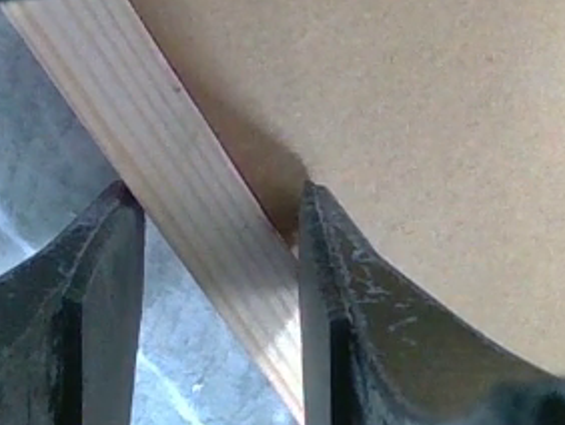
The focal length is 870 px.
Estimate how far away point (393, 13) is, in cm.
14.7
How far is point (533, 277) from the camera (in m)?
0.172
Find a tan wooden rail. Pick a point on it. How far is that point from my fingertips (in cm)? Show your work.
Where the fingertips would meet: at (222, 193), depth ≈ 14.9 cm
Tan wooden rail: at (183, 147), depth ≈ 13.3 cm
Forward = object depth - fingertip depth = 13.3 - 14.9 = -1.6 cm
Right of the fingertips ≈ -0.5 cm
Down from the fingertips ≈ -0.9 cm
Straight-line distance = sqrt(forward^2 + right^2 + down^2) = sqrt((-1.6)^2 + (-0.5)^2 + (-0.9)^2) = 1.9 cm
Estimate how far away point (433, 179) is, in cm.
15.9
